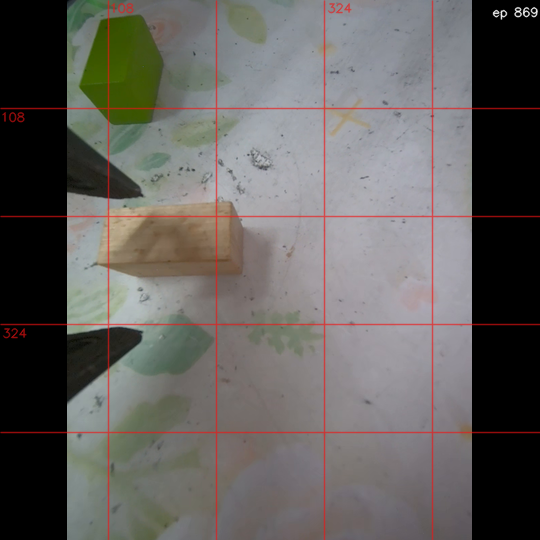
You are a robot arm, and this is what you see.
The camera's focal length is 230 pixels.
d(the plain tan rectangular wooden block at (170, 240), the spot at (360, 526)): 143 millimetres
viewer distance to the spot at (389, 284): 120 millimetres
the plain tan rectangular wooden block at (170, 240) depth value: 106 millimetres
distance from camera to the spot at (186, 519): 101 millimetres
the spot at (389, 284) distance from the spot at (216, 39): 221 millimetres
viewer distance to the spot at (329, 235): 129 millimetres
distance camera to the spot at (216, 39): 174 millimetres
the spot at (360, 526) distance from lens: 98 millimetres
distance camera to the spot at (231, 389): 113 millimetres
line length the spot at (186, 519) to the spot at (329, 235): 147 millimetres
